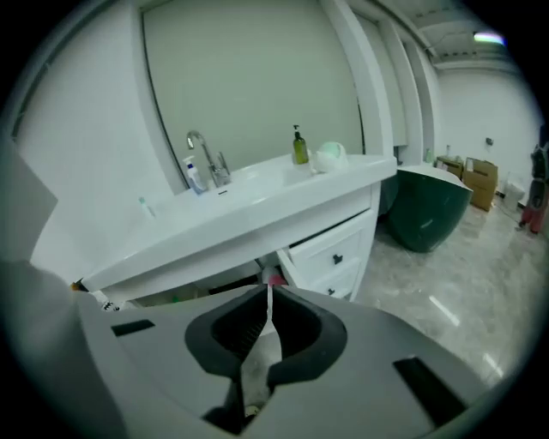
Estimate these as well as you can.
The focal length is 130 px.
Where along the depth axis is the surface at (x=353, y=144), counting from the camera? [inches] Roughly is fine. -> 38 inches
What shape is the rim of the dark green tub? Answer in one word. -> Oval
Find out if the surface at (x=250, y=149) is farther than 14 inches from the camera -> yes
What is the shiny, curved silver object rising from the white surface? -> It is a faucet.
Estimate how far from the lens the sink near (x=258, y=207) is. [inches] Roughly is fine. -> 8 inches
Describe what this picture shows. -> A wide-angle view from a gripper shows a white bathroom vanity with a sink and a partly open drawer, a large mirror above it, and a dark green bathtub and cardboard boxes in the background.
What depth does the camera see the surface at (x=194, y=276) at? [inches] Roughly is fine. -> 10 inches
